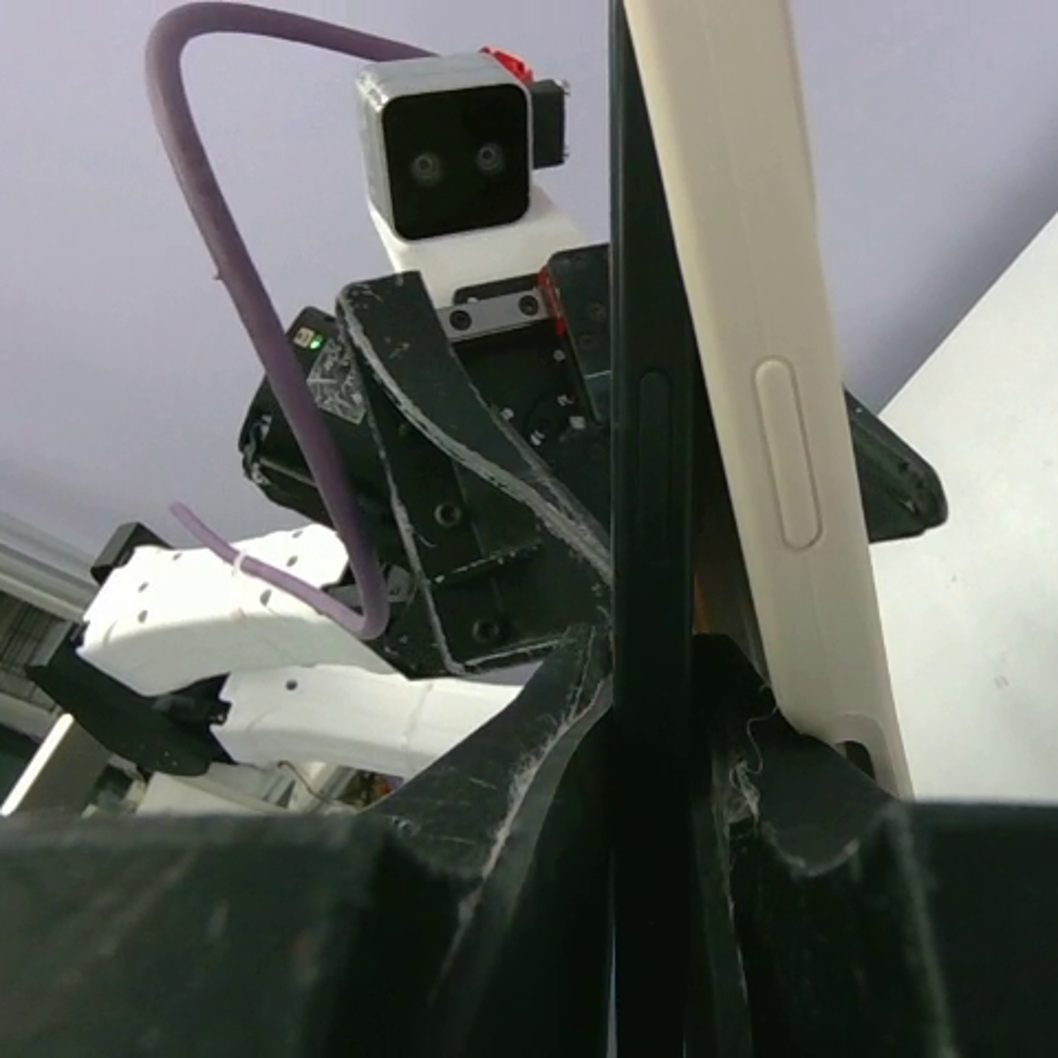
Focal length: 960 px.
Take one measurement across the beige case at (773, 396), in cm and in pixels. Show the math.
True size ≈ 1.3 cm
Edge pixels: (713, 409), (840, 382)
Apparent size = sqrt((840 - 713)^2 + (409 - 382)^2) = 130 px
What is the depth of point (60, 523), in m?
0.755
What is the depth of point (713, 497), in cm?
10.5
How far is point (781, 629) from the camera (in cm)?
9.8
